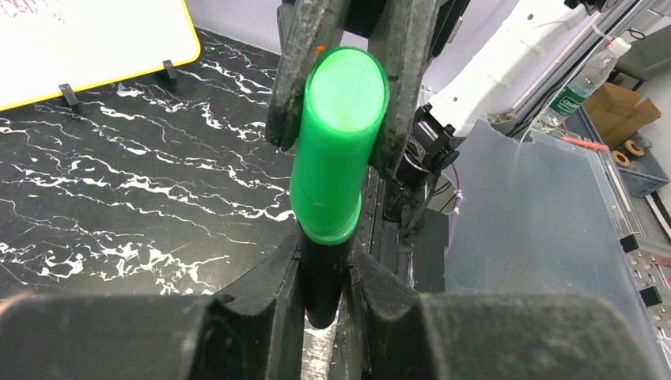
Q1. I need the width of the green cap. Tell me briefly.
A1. 0.5 in

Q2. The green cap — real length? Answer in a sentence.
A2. I make the green cap about 1.7 in.

